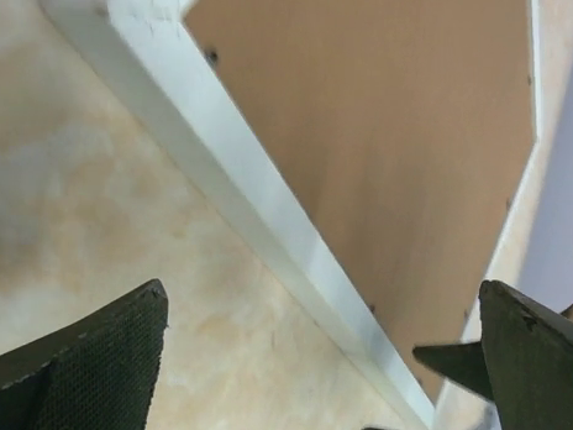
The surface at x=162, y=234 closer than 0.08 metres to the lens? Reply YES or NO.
NO.
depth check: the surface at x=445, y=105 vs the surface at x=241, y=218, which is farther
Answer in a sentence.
Between the surface at x=445, y=105 and the surface at x=241, y=218, the one lying at greater depth is the surface at x=445, y=105.
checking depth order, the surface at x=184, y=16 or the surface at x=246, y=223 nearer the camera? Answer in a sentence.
The surface at x=184, y=16 and the surface at x=246, y=223 differ in depth, and the closer of them is the surface at x=184, y=16.
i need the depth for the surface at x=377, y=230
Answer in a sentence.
The surface at x=377, y=230 has a depth from the camera of 0.297 metres.
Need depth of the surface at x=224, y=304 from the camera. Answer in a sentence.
Seen from the camera, the surface at x=224, y=304 lies at a depth of 0.229 metres.
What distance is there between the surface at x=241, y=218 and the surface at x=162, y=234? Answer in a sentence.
The vector from the surface at x=241, y=218 to the surface at x=162, y=234 has a length of 0.032 metres.
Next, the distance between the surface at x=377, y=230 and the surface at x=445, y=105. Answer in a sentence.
The real-world distance between the surface at x=377, y=230 and the surface at x=445, y=105 is approximately 0.112 metres.
